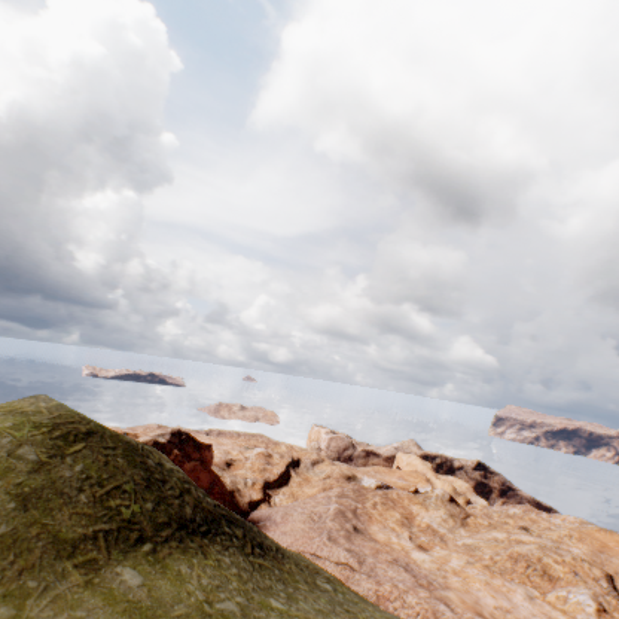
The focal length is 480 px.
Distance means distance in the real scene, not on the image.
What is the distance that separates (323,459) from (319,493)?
16367mm

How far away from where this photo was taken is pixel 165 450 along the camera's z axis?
38.4 metres

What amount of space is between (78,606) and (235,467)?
5034cm

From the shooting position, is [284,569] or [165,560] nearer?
[165,560]

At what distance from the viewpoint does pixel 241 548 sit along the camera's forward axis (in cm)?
2387

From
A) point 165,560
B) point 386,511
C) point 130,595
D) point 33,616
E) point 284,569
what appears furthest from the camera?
point 386,511

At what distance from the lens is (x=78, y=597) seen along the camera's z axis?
49.1 ft

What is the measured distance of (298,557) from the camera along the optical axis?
33.4m

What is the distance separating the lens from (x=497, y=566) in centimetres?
4010

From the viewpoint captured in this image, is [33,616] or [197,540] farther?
[197,540]

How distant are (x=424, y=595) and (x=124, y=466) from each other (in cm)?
2054

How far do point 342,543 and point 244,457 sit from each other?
104ft

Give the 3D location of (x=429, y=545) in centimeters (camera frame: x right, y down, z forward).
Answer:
(1143, 2318, 4430)

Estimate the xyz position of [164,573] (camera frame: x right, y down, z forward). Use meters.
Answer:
(-5.82, 10.77, 17.95)

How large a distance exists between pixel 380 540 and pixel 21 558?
111 ft

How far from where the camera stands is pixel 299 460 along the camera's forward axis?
233 feet

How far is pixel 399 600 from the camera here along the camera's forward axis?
2884 cm

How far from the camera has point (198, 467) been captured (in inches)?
1725

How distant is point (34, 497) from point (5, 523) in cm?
172

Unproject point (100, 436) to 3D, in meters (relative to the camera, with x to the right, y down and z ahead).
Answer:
(-10.79, 6.84, 23.58)

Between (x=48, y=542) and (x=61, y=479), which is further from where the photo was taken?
(x=61, y=479)

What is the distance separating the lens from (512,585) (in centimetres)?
3549

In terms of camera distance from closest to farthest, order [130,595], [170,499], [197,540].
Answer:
[130,595] < [197,540] < [170,499]
